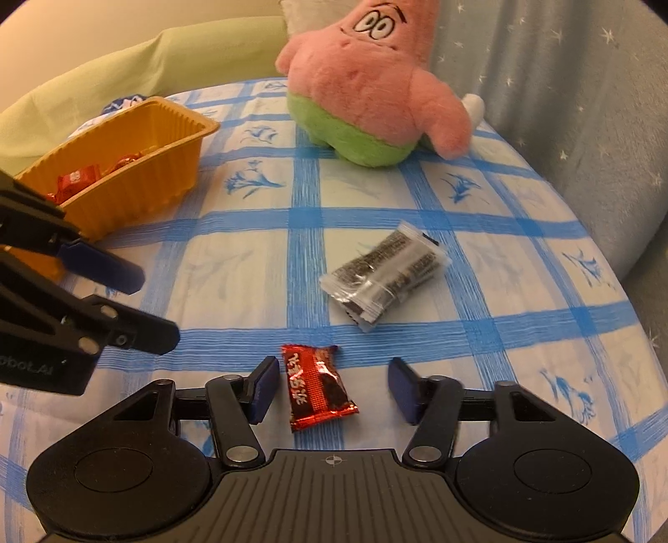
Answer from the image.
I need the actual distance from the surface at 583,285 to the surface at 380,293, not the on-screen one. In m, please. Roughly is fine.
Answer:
0.21 meters
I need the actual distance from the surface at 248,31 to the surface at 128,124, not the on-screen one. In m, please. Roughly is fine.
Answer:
1.10 meters
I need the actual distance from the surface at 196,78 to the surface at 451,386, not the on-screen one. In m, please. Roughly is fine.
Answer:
1.49 meters
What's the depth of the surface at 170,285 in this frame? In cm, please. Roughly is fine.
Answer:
20 centimeters
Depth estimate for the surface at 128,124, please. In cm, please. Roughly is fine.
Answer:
31 centimeters
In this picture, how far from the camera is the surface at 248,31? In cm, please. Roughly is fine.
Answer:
96 centimeters
